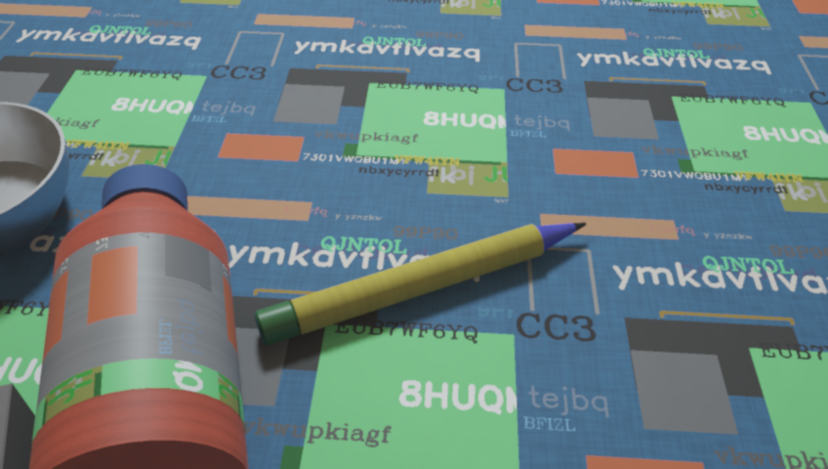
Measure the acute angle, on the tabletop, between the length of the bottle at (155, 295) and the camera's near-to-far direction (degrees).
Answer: 14
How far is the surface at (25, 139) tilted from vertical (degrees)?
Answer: 24
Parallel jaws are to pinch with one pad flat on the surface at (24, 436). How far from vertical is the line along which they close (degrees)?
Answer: 90
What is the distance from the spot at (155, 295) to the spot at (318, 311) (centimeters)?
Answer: 6.5
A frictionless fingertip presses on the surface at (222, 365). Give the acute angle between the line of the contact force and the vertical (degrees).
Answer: 63
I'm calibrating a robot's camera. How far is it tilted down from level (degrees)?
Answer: 46
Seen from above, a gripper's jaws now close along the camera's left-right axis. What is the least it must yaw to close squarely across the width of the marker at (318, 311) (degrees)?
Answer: 66
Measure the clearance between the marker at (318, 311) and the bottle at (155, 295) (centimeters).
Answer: 0.9
